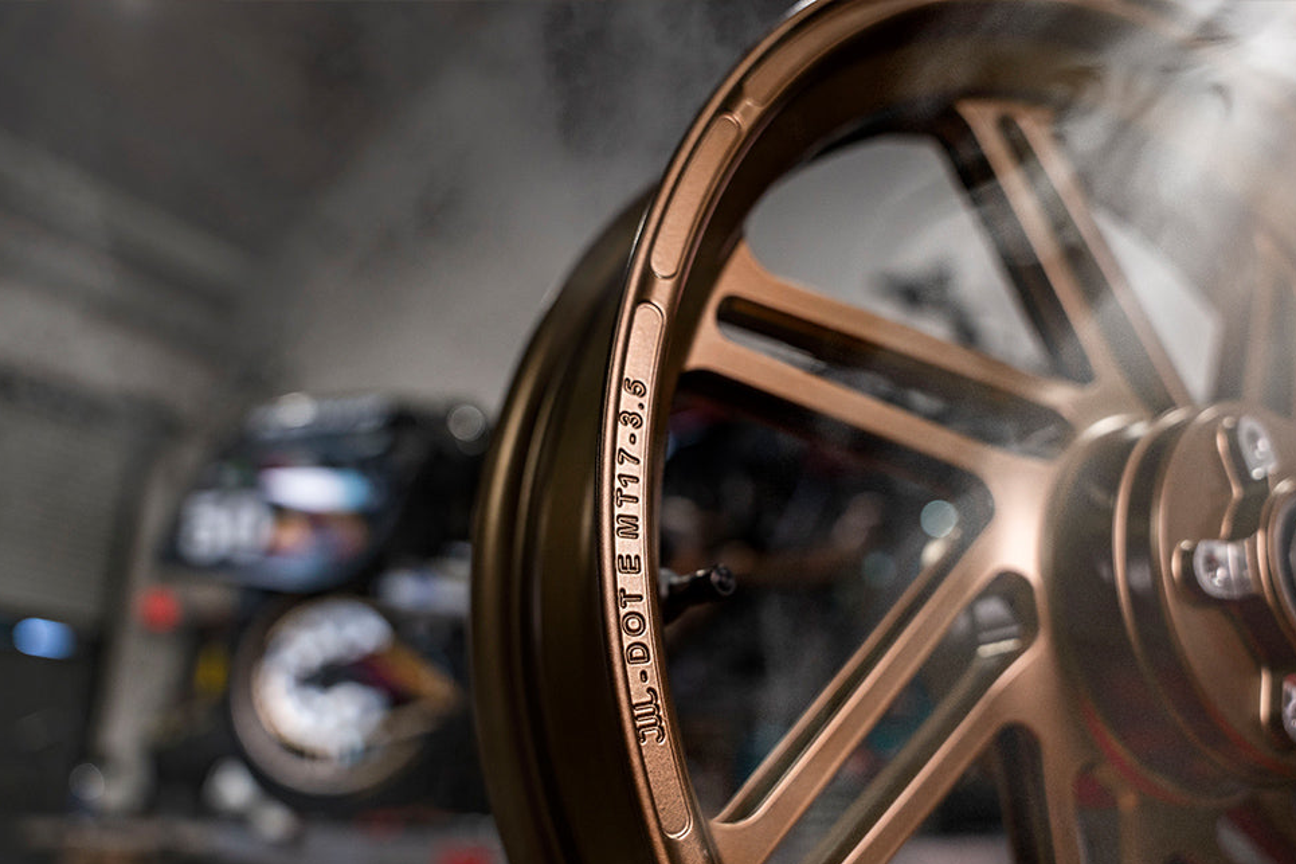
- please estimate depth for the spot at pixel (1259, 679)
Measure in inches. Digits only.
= 18.8
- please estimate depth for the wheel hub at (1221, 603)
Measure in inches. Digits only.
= 18.5
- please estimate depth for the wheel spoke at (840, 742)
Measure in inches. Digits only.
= 17.2
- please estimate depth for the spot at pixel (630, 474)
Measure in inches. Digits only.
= 14.2
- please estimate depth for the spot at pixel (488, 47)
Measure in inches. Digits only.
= 25.7
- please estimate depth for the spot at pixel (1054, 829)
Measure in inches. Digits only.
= 18.8
